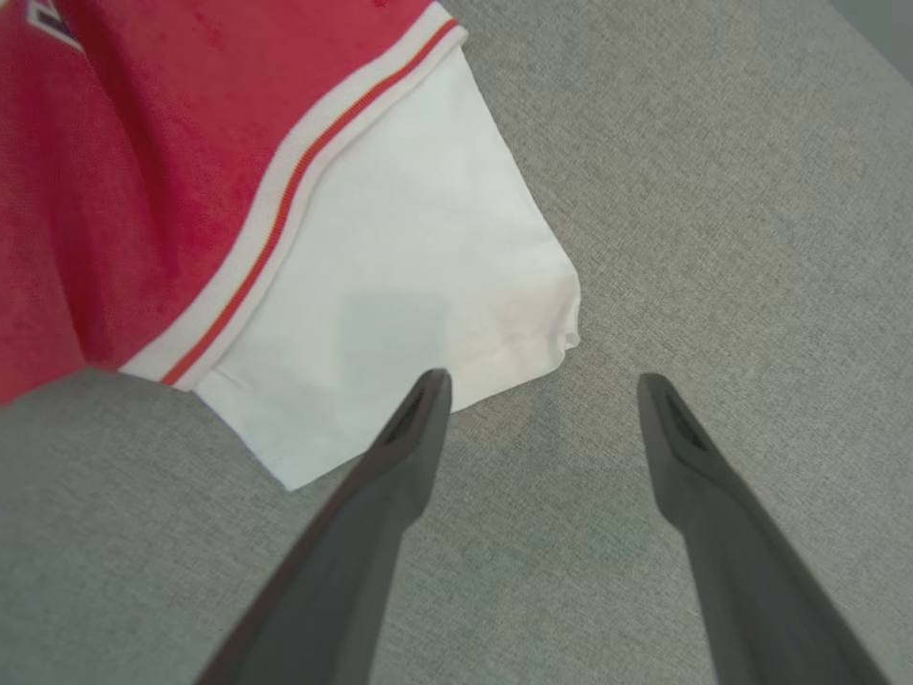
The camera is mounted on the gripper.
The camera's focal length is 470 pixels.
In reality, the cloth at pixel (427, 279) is 95 mm wide.
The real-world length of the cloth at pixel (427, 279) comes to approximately 138 mm.
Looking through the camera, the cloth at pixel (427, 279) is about 171 mm away.
